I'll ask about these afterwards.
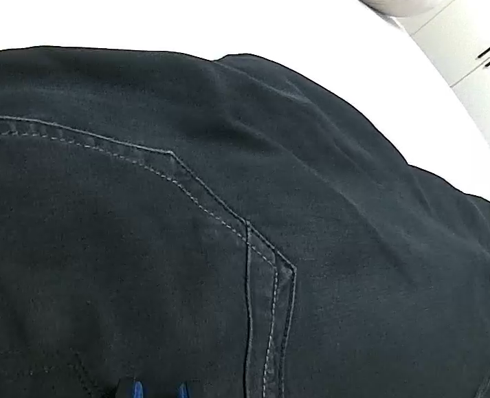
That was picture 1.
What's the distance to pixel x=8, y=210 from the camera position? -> Around 11.7 centimetres
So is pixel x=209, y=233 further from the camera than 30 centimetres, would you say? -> No
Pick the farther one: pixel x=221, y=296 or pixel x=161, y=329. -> Pixel x=221, y=296
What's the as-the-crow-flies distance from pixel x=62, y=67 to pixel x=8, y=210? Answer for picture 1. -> Around 7.3 centimetres
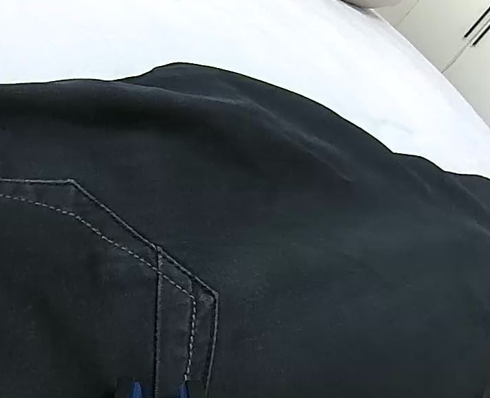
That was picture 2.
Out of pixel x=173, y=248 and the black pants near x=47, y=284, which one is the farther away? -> Pixel x=173, y=248
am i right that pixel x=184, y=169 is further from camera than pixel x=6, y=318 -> Yes
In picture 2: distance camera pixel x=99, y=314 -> Around 13.1 centimetres
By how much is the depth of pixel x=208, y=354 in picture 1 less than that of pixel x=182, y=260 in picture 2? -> 2.7 centimetres
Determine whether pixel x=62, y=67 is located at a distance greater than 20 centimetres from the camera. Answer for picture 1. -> No
